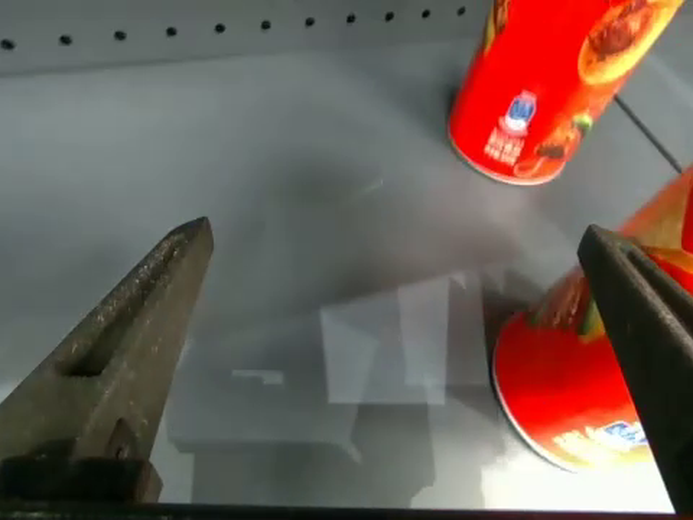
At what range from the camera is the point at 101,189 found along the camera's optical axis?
208mm

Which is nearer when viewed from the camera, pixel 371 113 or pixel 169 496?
pixel 169 496

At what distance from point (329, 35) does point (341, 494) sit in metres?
0.242

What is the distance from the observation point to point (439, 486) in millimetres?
160

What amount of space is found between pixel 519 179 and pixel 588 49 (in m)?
0.073

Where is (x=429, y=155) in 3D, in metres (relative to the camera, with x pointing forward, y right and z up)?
(0.248, 0.044, 0.055)

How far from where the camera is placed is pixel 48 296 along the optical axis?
0.587ft

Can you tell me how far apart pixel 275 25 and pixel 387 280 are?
6.34 inches

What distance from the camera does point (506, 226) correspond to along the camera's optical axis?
232 millimetres

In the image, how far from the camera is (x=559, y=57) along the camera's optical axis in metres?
0.187

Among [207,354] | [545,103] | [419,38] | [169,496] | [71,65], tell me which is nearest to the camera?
[169,496]

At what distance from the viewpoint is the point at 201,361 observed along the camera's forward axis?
17.3 cm

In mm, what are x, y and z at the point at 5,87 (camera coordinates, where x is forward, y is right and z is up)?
(233, -166, 84)

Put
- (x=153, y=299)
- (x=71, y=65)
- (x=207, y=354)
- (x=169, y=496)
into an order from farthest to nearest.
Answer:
(x=71, y=65) > (x=207, y=354) > (x=169, y=496) > (x=153, y=299)

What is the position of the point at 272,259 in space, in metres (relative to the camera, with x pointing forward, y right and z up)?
(0.201, -0.031, 0.000)

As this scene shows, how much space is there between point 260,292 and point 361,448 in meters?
0.072

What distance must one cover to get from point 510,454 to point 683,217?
0.335 ft

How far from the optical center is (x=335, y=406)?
17.1 cm

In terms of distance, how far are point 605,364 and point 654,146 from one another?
236 mm

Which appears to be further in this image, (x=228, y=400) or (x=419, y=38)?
(x=419, y=38)

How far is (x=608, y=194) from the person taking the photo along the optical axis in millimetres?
266

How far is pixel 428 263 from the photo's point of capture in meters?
0.210
